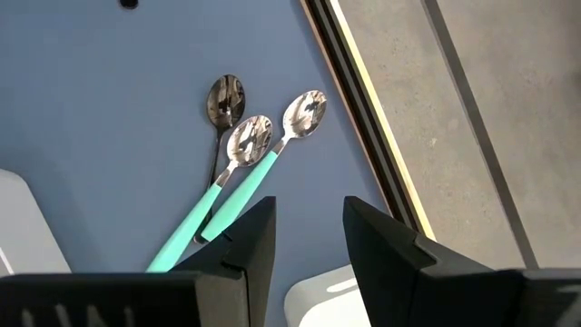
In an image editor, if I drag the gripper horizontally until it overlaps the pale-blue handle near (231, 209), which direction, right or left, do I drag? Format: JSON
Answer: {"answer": "left"}
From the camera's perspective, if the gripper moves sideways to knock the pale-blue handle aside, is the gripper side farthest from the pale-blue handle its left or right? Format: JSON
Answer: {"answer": "right"}
